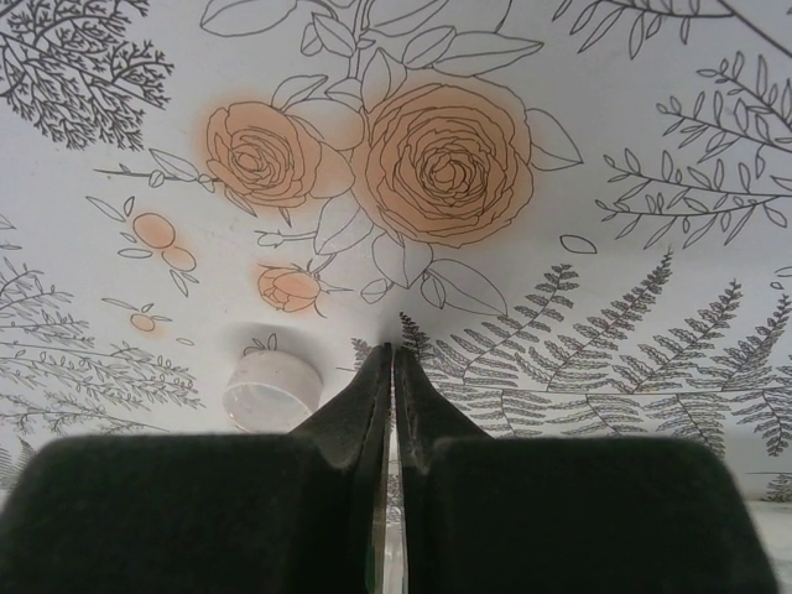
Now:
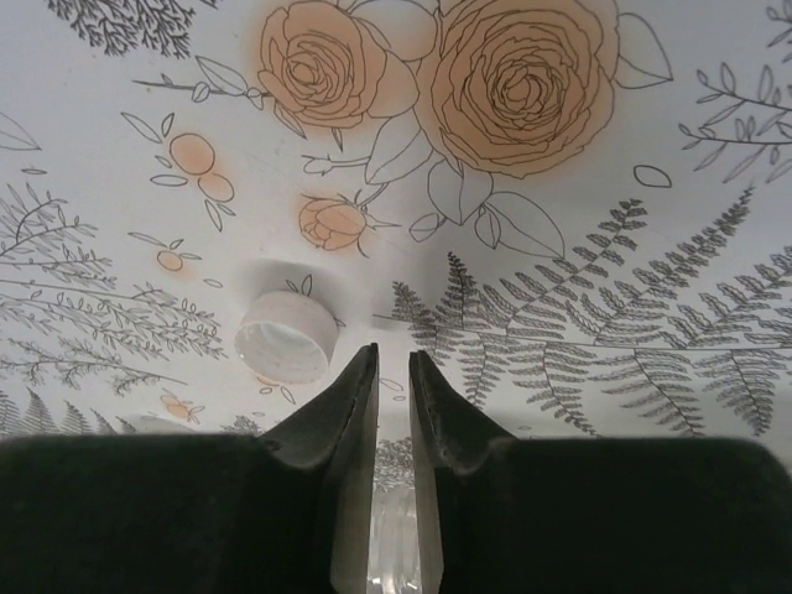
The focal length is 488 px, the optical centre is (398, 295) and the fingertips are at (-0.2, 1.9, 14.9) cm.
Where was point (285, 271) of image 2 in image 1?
[250, 330]
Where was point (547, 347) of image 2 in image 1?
[503, 394]
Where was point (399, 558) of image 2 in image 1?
out of view
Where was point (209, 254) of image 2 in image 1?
[179, 316]
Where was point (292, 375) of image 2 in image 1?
[266, 424]
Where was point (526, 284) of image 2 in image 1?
[475, 338]
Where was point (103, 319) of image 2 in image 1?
[85, 375]
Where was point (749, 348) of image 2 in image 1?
[692, 392]
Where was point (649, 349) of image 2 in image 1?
[599, 394]
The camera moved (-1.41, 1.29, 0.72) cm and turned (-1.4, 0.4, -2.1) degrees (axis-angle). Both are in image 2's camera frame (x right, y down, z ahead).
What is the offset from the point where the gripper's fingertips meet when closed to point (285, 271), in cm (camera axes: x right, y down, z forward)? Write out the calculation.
Match in image 1: (250, 330)
Lens distortion: small
Without the rotation = (250, 330) rotated by (1.4, -0.4, 2.1) degrees = (246, 313)
Parallax in y = 313 - 271 = 42 px
Pixels from centre = 313 - 295 = 18 px
Depth = (focal length * move down - pixels from centre * move ahead) / parallax = (488 * 1.29 - 18 * 0.72) / 42 = (629.52 - 12.96) / 42 = 616.56 / 42 = 14.7 cm
Right of the camera = (x - centre x) * depth / focal length = (285 - 398) * 14.7 / 488 = -3.4 cm
Down from the camera = (y - centre y) * depth / focal length = (271 - 295) * 14.7 / 488 = -0.7 cm
Offset = (right, down, depth) - fingertips = (-3.4, -0.7, 14.7) - (-0.2, 1.9, 14.9) = (-3.2, -2.6, -0.2) cm
Between the fingers? no
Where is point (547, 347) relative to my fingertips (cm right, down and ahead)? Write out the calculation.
Match in image 1: (503, 394)
Lens distortion: small
Without the rotation = (503, 394) rotated by (1.4, -0.4, 2.1) degrees = (495, 385)
Parallax in x = 495 - 547 = -52 px
Pixels from centre = 495 - 398 = 97 px
Depth = (focal length * move right - pixels from centre * move ahead) / parallax = (488 * (-1.41) - 97 * 0.72) / (-52) = (-688.08 - 69.84) / (-52) = -757.92 / (-52) = 14.6 cm
Right of the camera = (x - centre x) * depth / focal length = (547 - 398) * 14.6 / 488 = 4.5 cm
Down from the camera = (y - centre y) * depth / focal length = (347 - 295) * 14.6 / 488 = 1.6 cm
Offset = (right, down, depth) - fingertips = (4.5, 1.6, 14.6) - (-0.2, 1.9, 14.9) = (4.7, -0.3, -0.3) cm
Between the fingers? maybe
